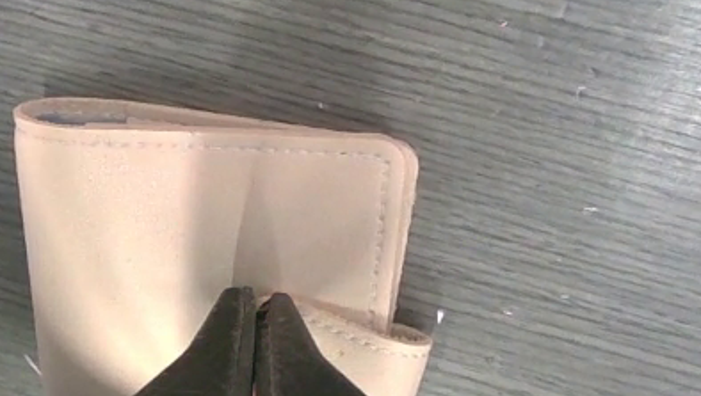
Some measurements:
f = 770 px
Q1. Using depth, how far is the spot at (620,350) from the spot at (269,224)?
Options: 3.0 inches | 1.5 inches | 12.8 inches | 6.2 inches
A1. 3.0 inches

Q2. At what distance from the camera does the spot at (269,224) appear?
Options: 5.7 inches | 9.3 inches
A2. 5.7 inches

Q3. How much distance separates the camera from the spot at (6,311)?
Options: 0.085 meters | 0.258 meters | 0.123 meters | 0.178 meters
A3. 0.178 meters

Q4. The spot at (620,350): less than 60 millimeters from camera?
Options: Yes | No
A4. No

